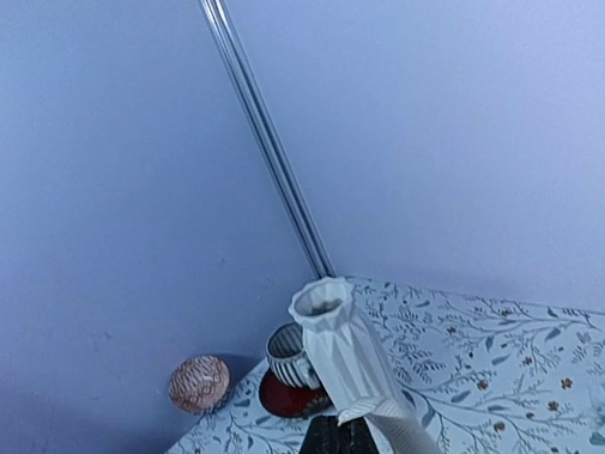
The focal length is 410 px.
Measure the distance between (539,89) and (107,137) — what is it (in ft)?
2.00

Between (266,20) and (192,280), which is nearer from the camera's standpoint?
(266,20)

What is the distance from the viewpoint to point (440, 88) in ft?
1.64

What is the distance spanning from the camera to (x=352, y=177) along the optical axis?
70.2cm

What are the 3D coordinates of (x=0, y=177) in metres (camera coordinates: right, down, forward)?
(-0.433, -0.068, 0.472)

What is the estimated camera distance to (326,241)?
85.4 centimetres

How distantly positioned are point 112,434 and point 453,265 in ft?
2.16

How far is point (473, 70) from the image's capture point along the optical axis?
452 millimetres

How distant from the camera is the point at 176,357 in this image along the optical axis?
682 millimetres

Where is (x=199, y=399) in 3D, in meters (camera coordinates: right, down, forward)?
(-0.184, 0.301, 0.659)

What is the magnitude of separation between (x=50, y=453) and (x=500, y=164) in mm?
824

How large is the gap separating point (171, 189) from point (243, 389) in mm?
364

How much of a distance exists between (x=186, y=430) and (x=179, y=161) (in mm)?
495

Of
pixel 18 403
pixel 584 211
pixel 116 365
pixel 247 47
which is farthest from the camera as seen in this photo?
pixel 247 47

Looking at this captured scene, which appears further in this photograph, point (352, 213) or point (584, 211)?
point (352, 213)

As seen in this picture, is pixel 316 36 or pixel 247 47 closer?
pixel 316 36

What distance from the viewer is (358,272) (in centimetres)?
83.8

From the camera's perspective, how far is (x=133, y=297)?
0.63 metres

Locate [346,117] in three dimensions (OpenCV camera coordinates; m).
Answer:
(0.070, -0.175, 0.638)

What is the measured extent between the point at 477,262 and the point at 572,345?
0.20 m

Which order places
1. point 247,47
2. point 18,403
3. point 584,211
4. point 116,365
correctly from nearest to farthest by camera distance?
point 584,211 < point 18,403 < point 116,365 < point 247,47

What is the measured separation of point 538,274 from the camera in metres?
0.54

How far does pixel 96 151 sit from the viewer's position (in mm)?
570
